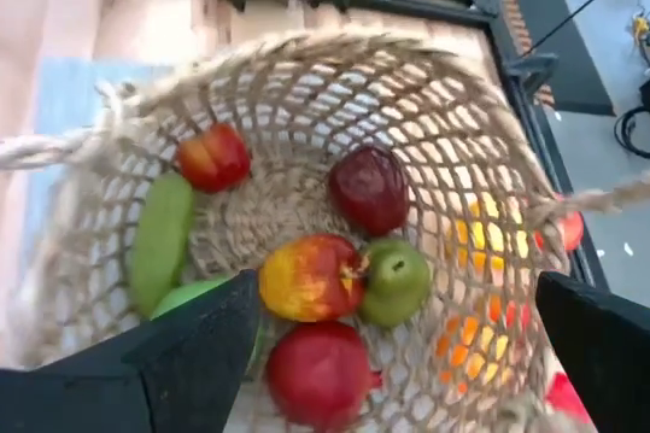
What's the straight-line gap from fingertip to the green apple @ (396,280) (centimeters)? The fingertips are 20.5cm from the green apple @ (396,280).
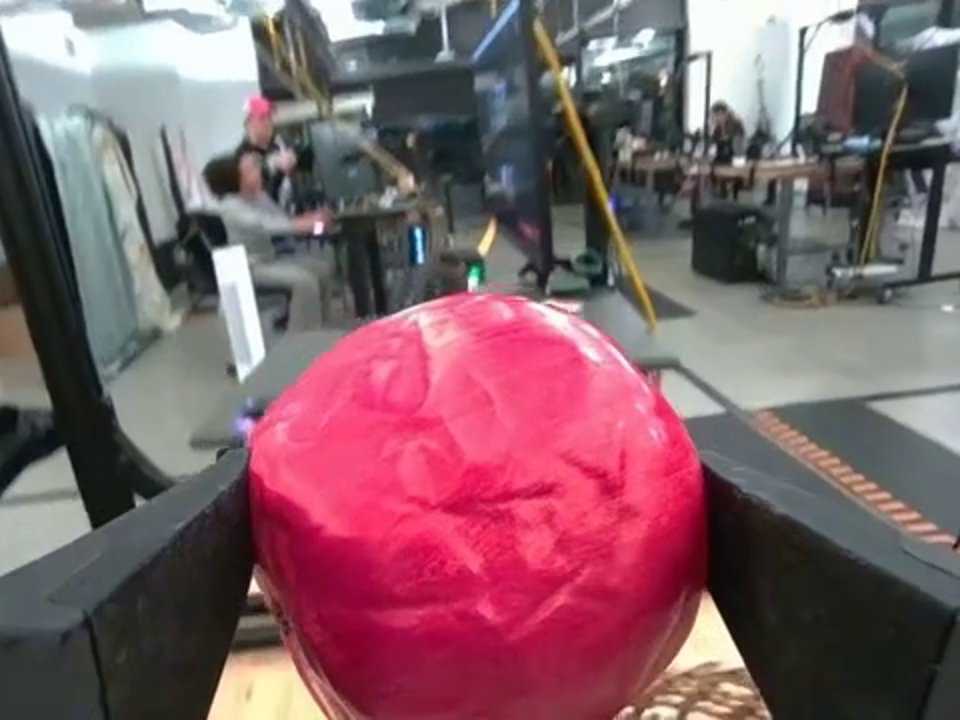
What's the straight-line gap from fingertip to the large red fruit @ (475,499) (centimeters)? The fingertips are 2.6cm from the large red fruit @ (475,499).
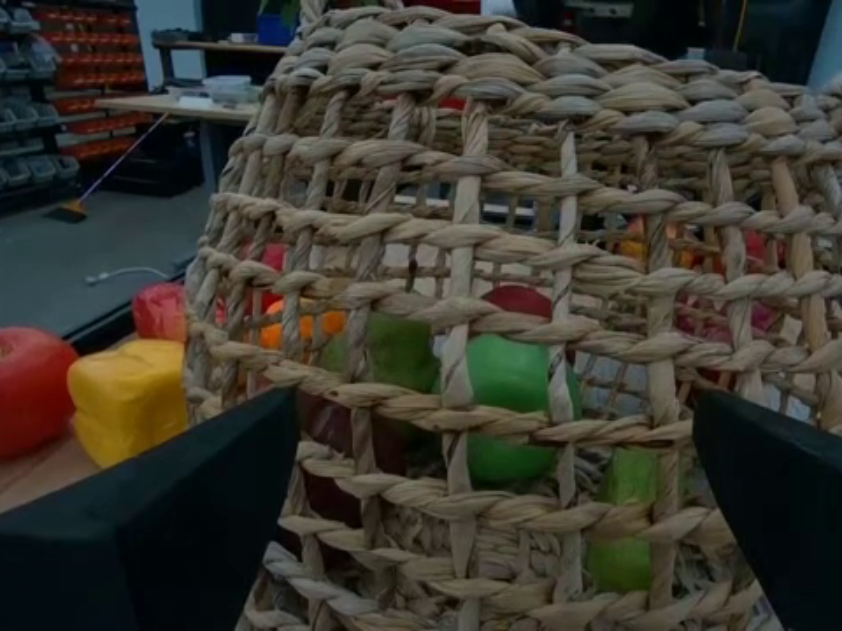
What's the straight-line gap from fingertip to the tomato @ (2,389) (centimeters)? The fingertips are 34.2cm from the tomato @ (2,389).
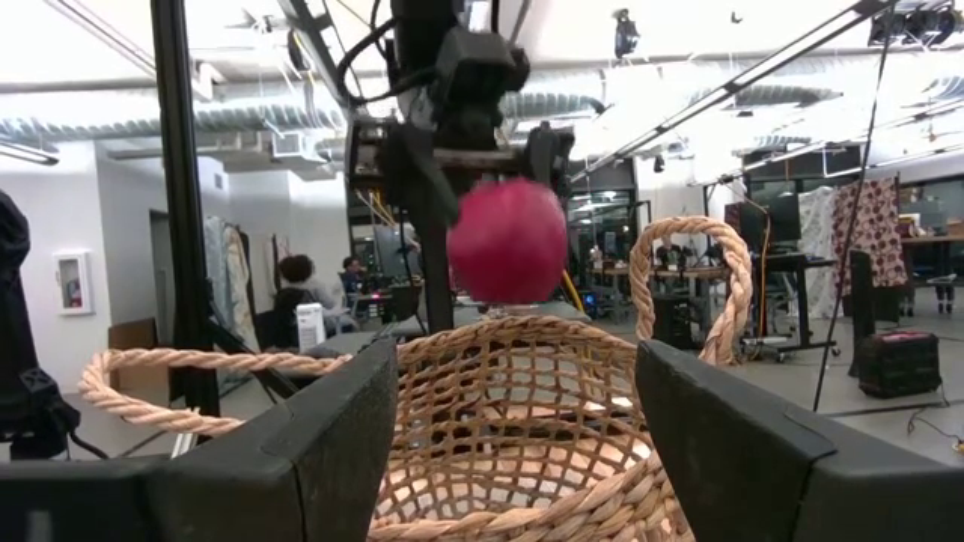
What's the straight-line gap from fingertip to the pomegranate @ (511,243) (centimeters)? The fingertips are 20.2cm from the pomegranate @ (511,243).
